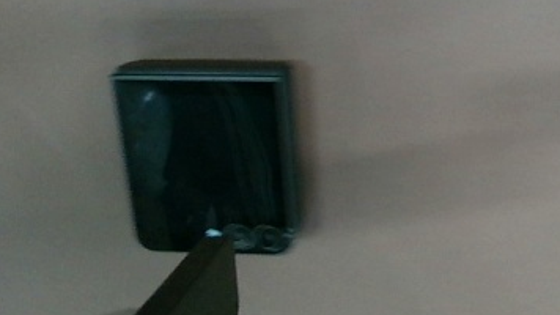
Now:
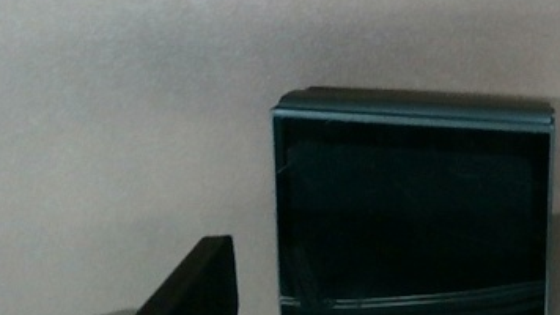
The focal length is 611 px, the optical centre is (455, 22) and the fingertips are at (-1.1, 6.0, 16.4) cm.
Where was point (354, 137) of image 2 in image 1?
[198, 90]
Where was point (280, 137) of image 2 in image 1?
[122, 96]
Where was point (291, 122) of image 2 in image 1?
[132, 83]
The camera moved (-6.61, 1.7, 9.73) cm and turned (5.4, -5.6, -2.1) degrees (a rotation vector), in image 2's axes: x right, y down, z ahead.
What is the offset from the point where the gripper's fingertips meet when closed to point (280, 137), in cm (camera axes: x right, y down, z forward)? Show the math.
Match in image 1: (122, 96)
Lens distortion: small
Without the rotation = (122, 96) rotated by (-5.4, 5.6, 2.1) degrees = (188, 140)
Parallax in x = 188 − 280 = -92 px
Pixels from centre = 188 − 455 = -267 px
Depth = (focal length × move right − pixels from centre × move ahead) / parallax = (611 × (-6.61) − (-267) × 9.73) / (-92) = (-4038.71 − (-2597.91)) / (-92) = -1440.8 / (-92) = 15.7 cm
Right of the camera = (x − centre x) × depth / focal length = (280 − 455) × 15.7 / 611 = -4.5 cm
Down from the camera = (y − centre y) × depth / focal length = (137 − 22) × 15.7 / 611 = 3.0 cm
Offset = (right, down, depth) − fingertips = (-4.5, 3.0, 15.7) − (-1.1, 6.0, 16.4) = (-3.4, -3.0, -0.7) cm
Between the fingers? no
